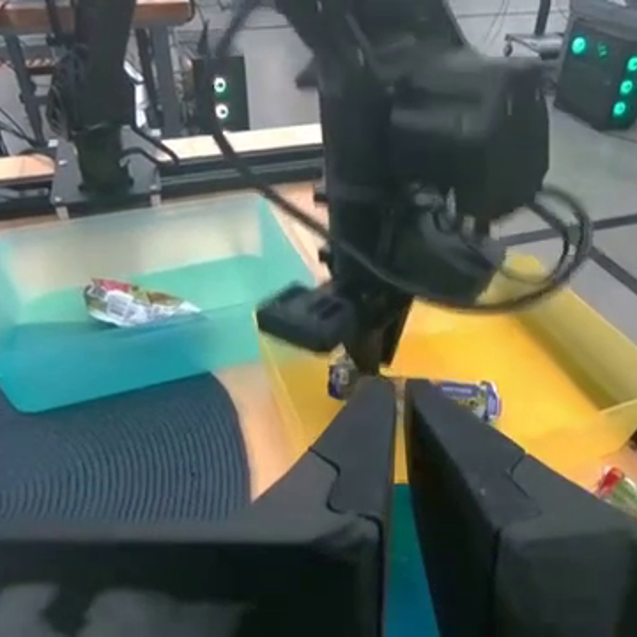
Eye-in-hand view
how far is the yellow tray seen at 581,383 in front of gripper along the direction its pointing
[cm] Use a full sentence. Only counting the approach direction, the yellow tray seen at 581,383 is forward of the fingertip plane by 32.1 cm.
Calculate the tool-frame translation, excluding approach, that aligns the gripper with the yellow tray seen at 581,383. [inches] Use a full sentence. Aligning the claw with the yellow tray seen at 581,383 in the tool frame takes 7.3 in to the right and 6.3 in down.
